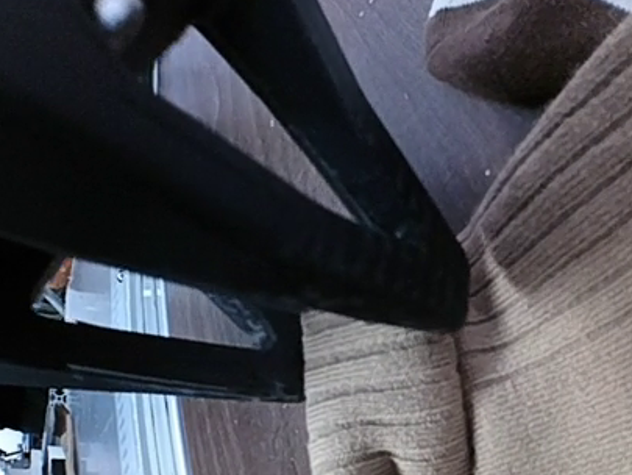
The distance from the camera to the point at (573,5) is 7.9 centimeters.
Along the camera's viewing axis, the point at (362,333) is 9.5 centimeters out.
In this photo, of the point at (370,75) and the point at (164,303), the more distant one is the point at (164,303).
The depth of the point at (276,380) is 9.9 centimeters.
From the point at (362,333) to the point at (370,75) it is 8.2 centimeters.
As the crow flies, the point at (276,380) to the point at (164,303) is 20.6 centimeters.
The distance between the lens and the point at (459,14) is 10.6 centimeters.
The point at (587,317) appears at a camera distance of 7.3 centimeters.
